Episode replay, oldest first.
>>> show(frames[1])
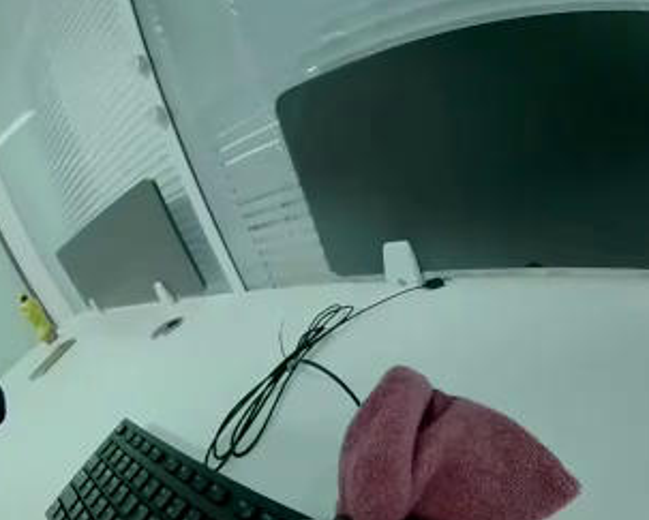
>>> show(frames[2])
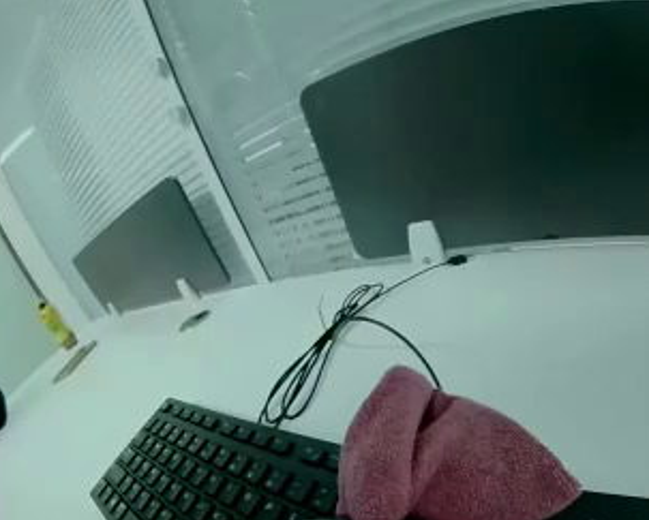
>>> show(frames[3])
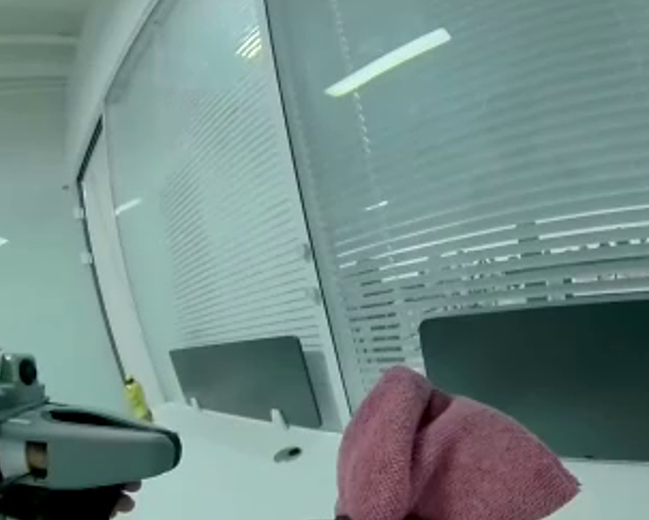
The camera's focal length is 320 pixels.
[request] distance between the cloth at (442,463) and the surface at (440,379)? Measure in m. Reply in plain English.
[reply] Estimated: 0.430 metres.
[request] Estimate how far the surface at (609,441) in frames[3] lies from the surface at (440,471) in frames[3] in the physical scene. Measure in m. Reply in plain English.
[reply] The distance is about 0.441 metres.
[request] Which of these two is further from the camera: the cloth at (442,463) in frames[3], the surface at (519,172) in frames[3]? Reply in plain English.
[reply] That would be the surface at (519,172) in frames[3].
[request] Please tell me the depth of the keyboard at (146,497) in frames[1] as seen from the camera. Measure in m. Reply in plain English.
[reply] Somewhere near 0.174 metres.
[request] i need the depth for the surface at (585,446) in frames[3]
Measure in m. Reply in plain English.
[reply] Estimated at 0.314 metres.
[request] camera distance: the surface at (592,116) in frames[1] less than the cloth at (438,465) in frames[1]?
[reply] Nope.
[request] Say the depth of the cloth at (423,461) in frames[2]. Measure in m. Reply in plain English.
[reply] 0.091 metres from the camera.
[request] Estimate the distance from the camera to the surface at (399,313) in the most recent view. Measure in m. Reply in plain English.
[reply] The surface at (399,313) in the most recent view sits about 0.577 metres away.
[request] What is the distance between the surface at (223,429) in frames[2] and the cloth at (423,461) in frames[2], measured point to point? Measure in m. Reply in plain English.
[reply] Looks like 0.184 metres.
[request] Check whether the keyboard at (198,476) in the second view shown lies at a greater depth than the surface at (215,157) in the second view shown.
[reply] Nope.
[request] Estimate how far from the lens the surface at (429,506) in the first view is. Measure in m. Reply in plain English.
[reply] It's 0.080 metres away.
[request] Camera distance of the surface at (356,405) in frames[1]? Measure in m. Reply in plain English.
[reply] It's about 0.222 metres away.
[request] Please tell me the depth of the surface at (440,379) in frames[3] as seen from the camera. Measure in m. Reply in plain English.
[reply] 0.474 metres from the camera.
